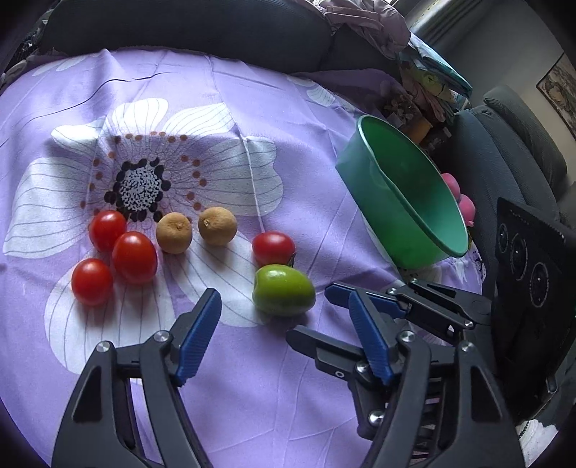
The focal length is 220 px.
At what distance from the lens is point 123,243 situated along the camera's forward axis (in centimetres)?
9.6

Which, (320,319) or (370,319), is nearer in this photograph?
(370,319)

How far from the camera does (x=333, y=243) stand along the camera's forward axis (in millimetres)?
172

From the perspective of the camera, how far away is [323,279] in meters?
0.167

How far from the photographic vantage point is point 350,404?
0.381 feet

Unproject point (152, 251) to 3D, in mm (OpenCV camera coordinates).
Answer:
(-78, 9, 108)

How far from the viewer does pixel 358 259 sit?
168mm

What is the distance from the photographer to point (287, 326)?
0.464 feet

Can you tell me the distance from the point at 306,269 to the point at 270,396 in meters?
0.097

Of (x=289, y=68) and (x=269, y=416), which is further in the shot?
(x=289, y=68)

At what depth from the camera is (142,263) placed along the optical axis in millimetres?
102

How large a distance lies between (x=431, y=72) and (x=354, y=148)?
575mm

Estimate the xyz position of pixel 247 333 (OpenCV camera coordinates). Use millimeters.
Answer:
(-26, 62, 129)

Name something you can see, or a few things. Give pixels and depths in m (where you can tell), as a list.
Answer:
- pink toy [464, 205]: 0.476 m
- green bowl [406, 196]
- red tomato [273, 248]: 0.150 m
- grey armchair [518, 133]
- green fruit [283, 289]: 0.128 m

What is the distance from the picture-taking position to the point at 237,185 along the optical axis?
6.57 inches

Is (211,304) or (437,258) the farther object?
(437,258)

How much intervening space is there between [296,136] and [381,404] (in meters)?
0.286

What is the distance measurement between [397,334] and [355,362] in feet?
0.092
